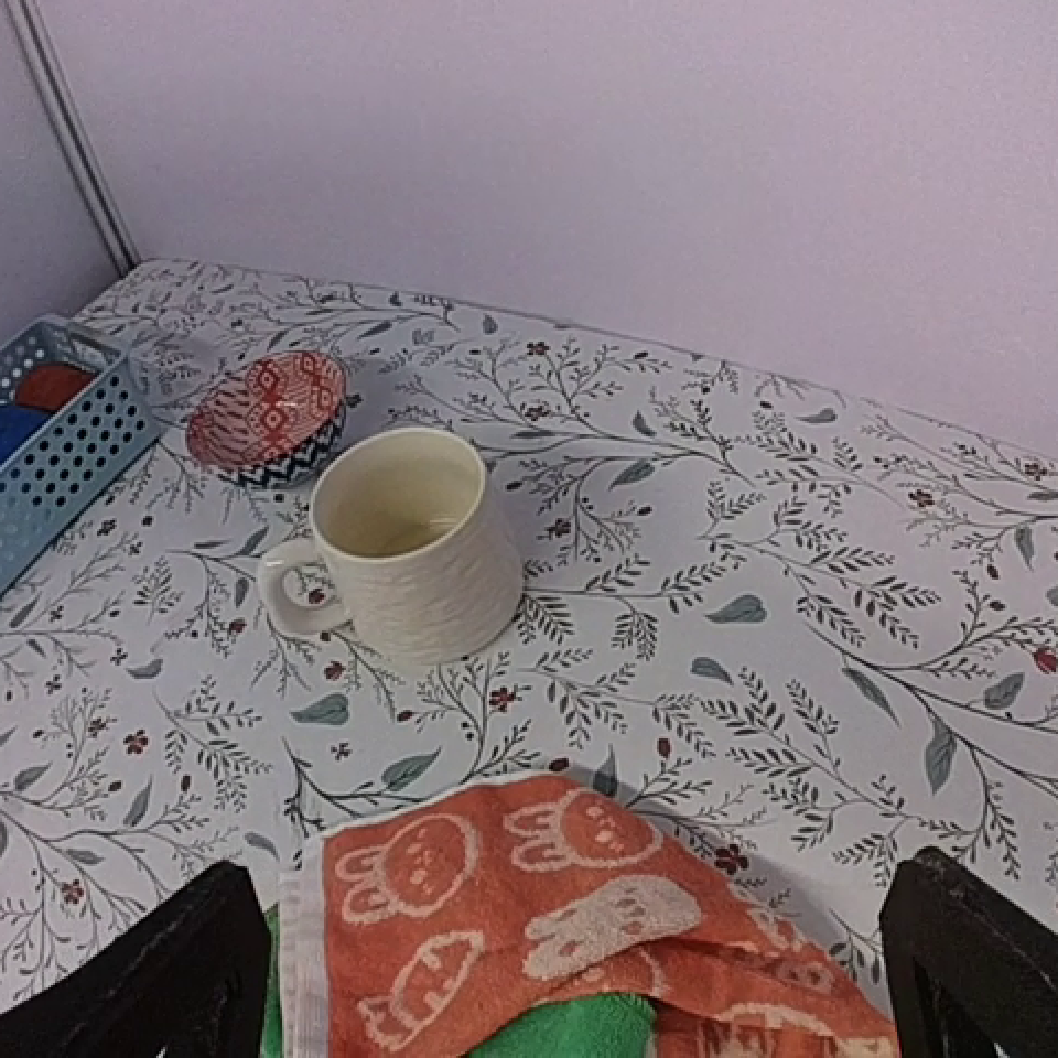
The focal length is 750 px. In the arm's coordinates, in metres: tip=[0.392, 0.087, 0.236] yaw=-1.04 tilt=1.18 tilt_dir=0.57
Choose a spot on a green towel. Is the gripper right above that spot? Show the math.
Green towel: pixel (589, 1026)
Where the gripper would land: (623, 1011)
Gap right in the image: about -0.012 m
Gap up in the image: about -0.005 m
Image right, in the arm's axes = (cos(yaw), sin(yaw)) = (cos(-1.04), sin(-1.04)) = (0.506, -0.862)
Image up, in the arm's axes = (-sin(yaw), cos(yaw)) = (0.862, 0.506)
Move = gap right * image right + gap up * image up = -0.012 * (0.506, -0.862) + (-0.005) * (0.862, 0.506) = (-0.010, 0.008) m
Target = tip + move = (0.392, 0.087) + (-0.010, 0.008) = (0.382, 0.095) m
Length of the move = sqrt((-0.010)^2 + 0.008^2) = 0.013 m
Lined up (within 0.02 m)? 0.013 < 0.02, so yes
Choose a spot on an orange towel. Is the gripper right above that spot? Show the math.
Orange towel: pixel (490, 902)
Where the gripper would land: (623, 1011)
Gap right in the image: about -0.050 m
Gap up in the image: about 0.045 m
Image right, in the arm's axes = (cos(yaw), sin(yaw)) = (cos(-1.04), sin(-1.04)) = (0.506, -0.862)
Image up, in the arm's axes = (-sin(yaw), cos(yaw)) = (0.862, 0.506)
Move = gap right * image right + gap up * image up = -0.050 * (0.506, -0.862) + 0.045 * (0.862, 0.506) = (0.013, 0.066) m
Target = tip + move = (0.392, 0.087) + (0.013, 0.066) = (0.405, 0.153) m
Length of the move = sqrt(0.013^2 + 0.066^2) = 0.067 m
Lined up (within 0.02 m)? 0.067 >= 0.02, so no
